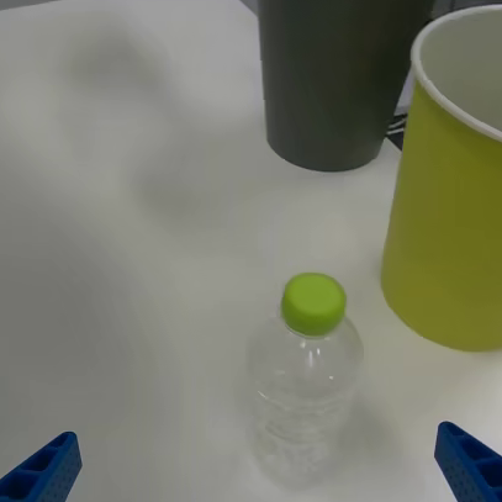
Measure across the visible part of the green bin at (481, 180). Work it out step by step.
True size: about 28.6 cm
Edges: (471, 9), (471, 350)
Apparent size = 350 - 9 = 341 px
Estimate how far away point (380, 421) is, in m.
0.417
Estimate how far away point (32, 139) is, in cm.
64.5
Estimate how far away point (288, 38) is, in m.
0.490
